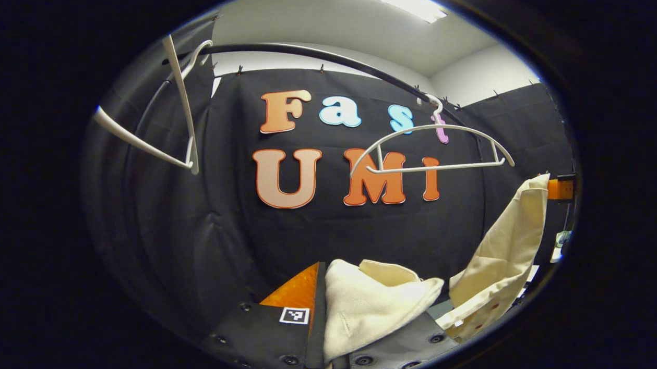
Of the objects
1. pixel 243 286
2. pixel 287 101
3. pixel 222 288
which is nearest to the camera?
pixel 222 288

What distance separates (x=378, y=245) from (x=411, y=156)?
0.58 metres

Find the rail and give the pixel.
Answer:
(318,53)

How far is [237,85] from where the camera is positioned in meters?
0.74

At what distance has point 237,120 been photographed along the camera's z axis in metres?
0.74

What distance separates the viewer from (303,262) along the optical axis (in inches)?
28.32

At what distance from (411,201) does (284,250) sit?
28.07 inches

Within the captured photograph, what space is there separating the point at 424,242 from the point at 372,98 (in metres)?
1.03

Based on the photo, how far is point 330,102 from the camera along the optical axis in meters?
0.85

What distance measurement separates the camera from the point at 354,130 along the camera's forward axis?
84.8 cm

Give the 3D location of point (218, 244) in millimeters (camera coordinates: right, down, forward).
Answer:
(-510, 316, 603)

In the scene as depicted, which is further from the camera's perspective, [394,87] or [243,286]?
[394,87]

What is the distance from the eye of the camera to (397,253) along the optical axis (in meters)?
0.77

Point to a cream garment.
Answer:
(370, 309)

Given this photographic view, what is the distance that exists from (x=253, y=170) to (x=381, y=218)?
679mm

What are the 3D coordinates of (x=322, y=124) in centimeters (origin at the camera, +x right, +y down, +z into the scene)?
(-3.3, -36.0, 82.7)

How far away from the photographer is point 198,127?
62.0cm

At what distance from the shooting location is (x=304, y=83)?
2.727ft

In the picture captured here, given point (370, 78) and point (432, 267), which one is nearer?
point (432, 267)
